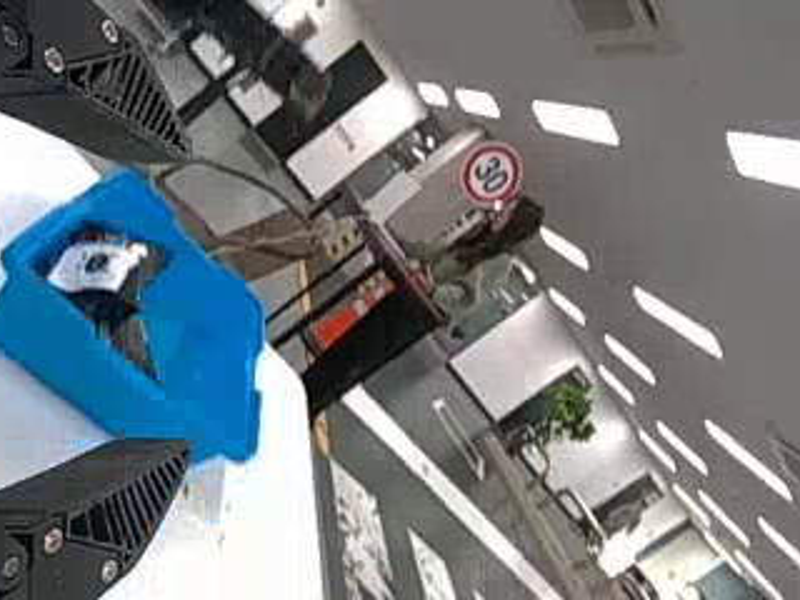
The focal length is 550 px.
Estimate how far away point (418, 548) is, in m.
3.167
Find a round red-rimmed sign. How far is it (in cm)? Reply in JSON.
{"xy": [491, 176], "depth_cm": 398.9}
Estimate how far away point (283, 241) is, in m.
2.090
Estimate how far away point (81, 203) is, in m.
0.478
